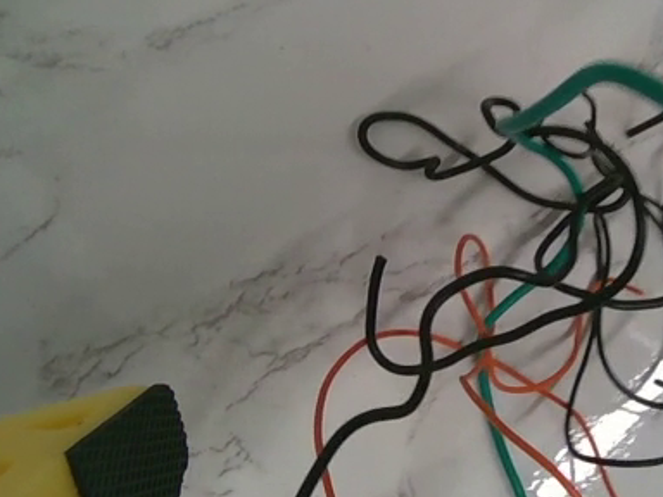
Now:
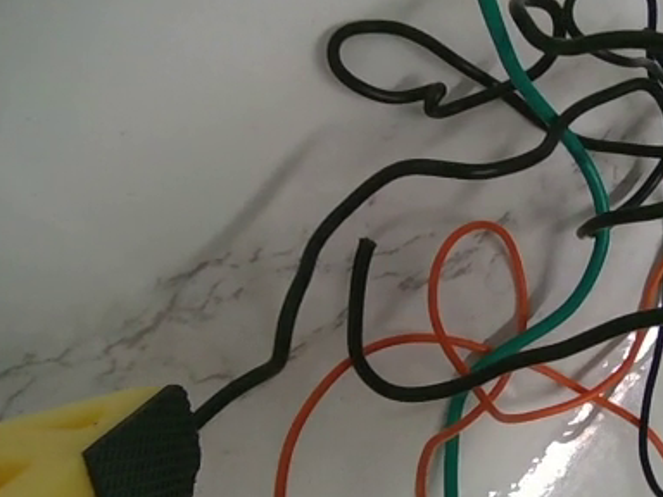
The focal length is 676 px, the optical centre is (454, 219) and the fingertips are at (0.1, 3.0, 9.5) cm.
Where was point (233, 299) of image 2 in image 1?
[282, 299]
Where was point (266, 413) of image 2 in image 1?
[303, 379]
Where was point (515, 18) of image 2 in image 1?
[485, 113]
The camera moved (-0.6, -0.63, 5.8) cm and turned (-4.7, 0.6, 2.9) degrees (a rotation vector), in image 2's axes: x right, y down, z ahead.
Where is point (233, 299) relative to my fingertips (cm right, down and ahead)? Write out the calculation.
Same point in image 1: (282, 299)
Lens distortion: small
Corrected for the turn = (282, 299) rotated by (4.7, -0.6, -2.9) degrees = (279, 252)
Parallax in y = 252 − 299 = -47 px
Pixels from centre = 252 − 219 = 33 px
Depth = (focal length × move down − pixels from centre × move ahead) / parallax = (676 × (-0.63) − 33 × 5.8) / (-47) = (-425.88 − 191.4) / (-47) = -617.28 / (-47) = 13.1 cm
Right of the camera = (x − centre x) × depth / focal length = (233 − 454) × 13.1 / 676 = -4.3 cm
Down from the camera = (y − centre y) × depth / focal length = (299 − 219) × 13.1 / 676 = 1.6 cm
From the fingertips = (right, down, depth) − fingertips = (-4.3, 1.6, 13.1) − (0.1, 3.0, 9.5) = (-4.4, -1.4, 3.6) cm
Would closing now pinch that exact spot? no
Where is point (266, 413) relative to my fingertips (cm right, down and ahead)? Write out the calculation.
Same point in image 1: (303, 379)
Lens distortion: small
Corrected for the turn = (303, 379) rotated by (4.7, -0.6, -2.9) degrees = (305, 329)
Parallax in y = 329 − 413 = -84 px
Pixels from centre = 329 − 219 = 110 px
Depth = (focal length × move down − pixels from centre × move ahead) / parallax = (676 × (-0.63) − 110 × 5.8) / (-84) = (-425.88 − 638) / (-84) = -1063.88 / (-84) = 12.7 cm
Right of the camera = (x − centre x) × depth / focal length = (266 − 454) × 12.7 / 676 = -3.5 cm
Down from the camera = (y − centre y) × depth / focal length = (413 − 219) × 12.7 / 676 = 3.6 cm
From the fingertips = (right, down, depth) − fingertips = (-3.5, 3.6, 12.7) − (0.1, 3.0, 9.5) = (-3.6, 0.6, 3.2) cm
Would closing now pinch that exact spot? no
